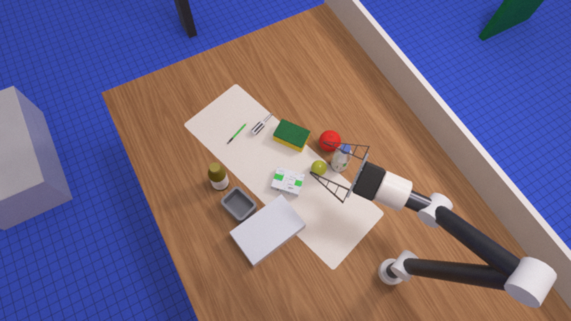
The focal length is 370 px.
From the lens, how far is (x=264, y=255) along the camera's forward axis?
3.405 ft

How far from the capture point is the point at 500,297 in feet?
3.472

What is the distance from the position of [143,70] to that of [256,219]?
5.028 ft

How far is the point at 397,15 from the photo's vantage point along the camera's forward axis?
2.436 m

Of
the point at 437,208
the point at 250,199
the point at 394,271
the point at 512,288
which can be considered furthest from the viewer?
the point at 250,199

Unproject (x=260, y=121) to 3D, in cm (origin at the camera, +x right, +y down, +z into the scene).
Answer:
(-8.3, -13.3, 124.4)

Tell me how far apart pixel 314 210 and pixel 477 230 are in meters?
0.520

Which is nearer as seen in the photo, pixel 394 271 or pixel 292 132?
pixel 394 271

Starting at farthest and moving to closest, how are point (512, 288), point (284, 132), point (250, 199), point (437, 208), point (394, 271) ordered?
point (284, 132) > point (250, 199) > point (394, 271) > point (437, 208) > point (512, 288)

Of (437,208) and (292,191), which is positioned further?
(292,191)

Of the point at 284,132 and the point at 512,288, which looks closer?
the point at 512,288

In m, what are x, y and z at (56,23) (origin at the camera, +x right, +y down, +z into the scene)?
(-1.451, -0.866, 2.323)

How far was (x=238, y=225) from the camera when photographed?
107.0 cm

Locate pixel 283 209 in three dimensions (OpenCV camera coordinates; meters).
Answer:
(-0.005, 0.147, 1.093)

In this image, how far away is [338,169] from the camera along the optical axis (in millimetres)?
1175

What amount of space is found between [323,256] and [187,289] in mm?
402

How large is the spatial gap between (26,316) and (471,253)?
1.849 meters

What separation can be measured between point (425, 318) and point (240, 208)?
0.619 m

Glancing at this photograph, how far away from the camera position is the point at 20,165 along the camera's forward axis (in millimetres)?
1652

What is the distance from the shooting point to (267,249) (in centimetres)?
104.5

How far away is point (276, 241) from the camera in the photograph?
105.5 centimetres

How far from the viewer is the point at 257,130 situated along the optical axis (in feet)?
4.037

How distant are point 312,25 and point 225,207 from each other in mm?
814
